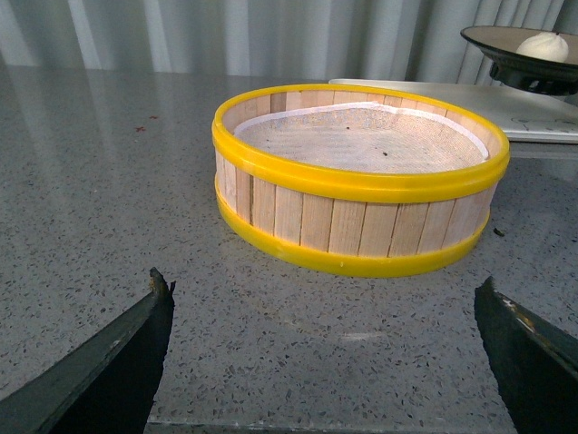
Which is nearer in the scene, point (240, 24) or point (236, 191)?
point (236, 191)

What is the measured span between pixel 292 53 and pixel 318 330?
2.161 ft

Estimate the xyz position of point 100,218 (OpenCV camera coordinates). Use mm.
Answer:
(-139, 1, 265)

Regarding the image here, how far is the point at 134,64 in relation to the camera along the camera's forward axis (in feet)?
2.37

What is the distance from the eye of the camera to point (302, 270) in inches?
8.97

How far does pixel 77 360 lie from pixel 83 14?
77.5cm

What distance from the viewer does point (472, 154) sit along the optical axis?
0.29m

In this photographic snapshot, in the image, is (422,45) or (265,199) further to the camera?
(422,45)

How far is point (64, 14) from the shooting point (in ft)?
2.20

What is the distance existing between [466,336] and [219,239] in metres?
0.16

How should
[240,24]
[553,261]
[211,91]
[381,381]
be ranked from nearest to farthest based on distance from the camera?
[381,381] < [553,261] < [211,91] < [240,24]

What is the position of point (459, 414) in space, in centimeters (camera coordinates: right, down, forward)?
(7.2, 8.3, 15.1)

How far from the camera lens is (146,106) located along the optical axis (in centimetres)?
51.6

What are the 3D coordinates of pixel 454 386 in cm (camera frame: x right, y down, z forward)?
(7.5, 7.7, 16.2)

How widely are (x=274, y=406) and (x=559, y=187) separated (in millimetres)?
350

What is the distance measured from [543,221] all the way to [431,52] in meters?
0.53

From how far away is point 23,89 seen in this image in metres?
0.58

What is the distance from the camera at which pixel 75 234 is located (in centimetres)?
24.7

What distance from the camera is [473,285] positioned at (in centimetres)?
22.3

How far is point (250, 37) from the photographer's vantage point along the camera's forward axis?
69.6 centimetres

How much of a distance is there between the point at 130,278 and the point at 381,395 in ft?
0.50

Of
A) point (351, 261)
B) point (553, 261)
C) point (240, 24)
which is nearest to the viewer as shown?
point (351, 261)

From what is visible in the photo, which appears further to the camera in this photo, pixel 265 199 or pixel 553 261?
pixel 553 261
